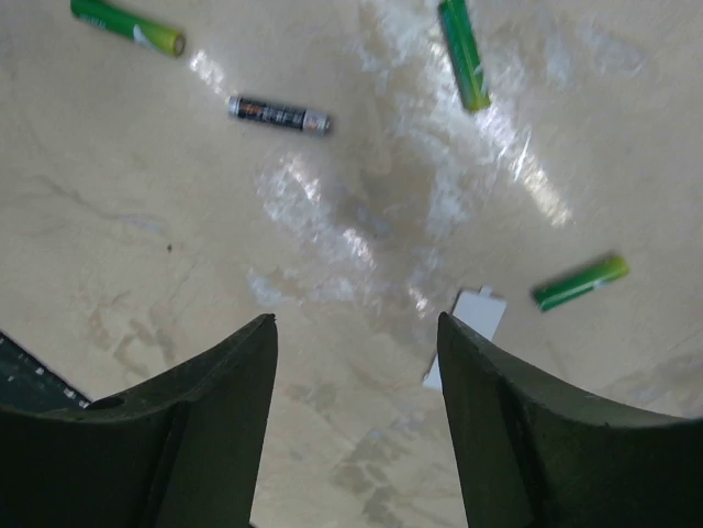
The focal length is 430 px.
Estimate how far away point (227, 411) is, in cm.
9.3
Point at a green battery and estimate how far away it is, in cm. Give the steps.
Location: (611, 268)
Edges: (536, 301), (626, 263)
Size in pixels = √((626 - 536)² + (301 - 263)²) = 98 px
Actual size ≈ 4.4 cm
Distance = focal length · actual size / size in pixels = 430 · 4.4 / 98 = 19.3 cm
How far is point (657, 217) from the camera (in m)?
0.195
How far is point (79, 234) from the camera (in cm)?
21.9
